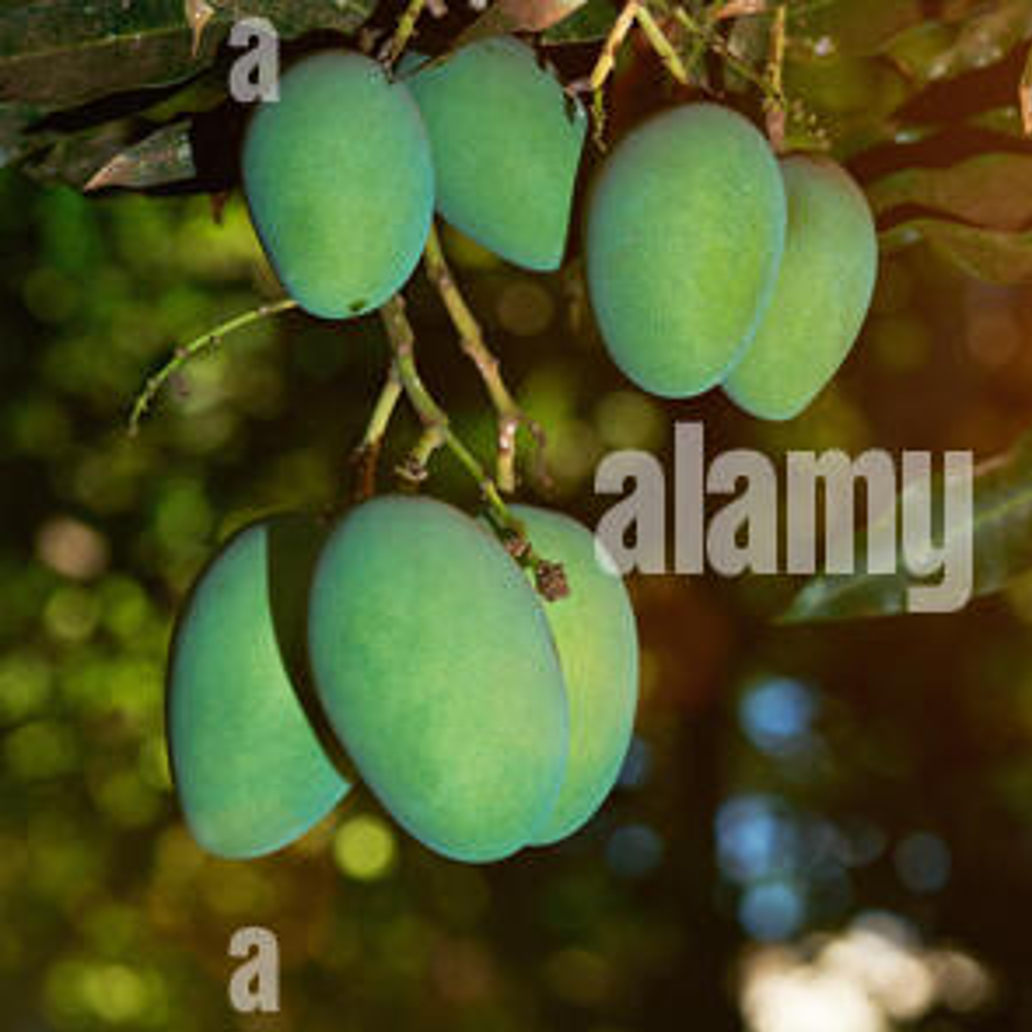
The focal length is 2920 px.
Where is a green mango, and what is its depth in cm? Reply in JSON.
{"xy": [439, 676], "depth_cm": 81.2}
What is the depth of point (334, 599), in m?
0.814
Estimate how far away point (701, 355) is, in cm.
84.7
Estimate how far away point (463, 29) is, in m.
0.882
